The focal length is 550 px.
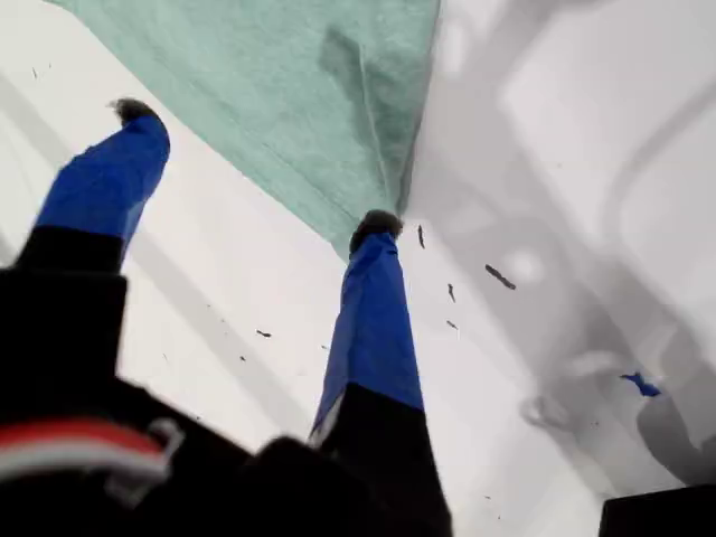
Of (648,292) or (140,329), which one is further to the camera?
(140,329)

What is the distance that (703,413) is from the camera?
0.741 ft

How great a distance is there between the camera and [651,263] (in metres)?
0.215

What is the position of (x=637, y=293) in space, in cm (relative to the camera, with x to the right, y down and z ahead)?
(11.3, 1.0, 22.1)

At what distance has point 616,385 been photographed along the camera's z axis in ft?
0.783

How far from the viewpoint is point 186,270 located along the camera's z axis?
35.0 centimetres

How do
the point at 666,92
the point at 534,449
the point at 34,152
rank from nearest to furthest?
the point at 666,92, the point at 534,449, the point at 34,152

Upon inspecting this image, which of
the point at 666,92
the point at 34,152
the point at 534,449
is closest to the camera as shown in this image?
the point at 666,92

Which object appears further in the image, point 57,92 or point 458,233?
point 57,92

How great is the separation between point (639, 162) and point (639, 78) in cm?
3.0

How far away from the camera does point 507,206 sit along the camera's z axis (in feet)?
0.764

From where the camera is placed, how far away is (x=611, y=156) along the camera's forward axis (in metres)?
0.208

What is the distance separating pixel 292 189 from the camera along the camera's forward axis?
0.283 meters

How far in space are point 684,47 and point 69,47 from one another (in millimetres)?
328

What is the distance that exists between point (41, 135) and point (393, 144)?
0.283 metres

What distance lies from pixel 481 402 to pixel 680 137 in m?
0.147

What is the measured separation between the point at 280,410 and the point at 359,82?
0.208 metres

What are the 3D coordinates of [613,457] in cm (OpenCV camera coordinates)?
(11.7, 8.5, 25.0)

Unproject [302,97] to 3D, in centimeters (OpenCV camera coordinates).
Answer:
(-2.4, -8.0, 25.7)

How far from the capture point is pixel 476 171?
0.234m

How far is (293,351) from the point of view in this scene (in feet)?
1.061

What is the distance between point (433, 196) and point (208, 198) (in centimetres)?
13.8

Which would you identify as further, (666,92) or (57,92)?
(57,92)
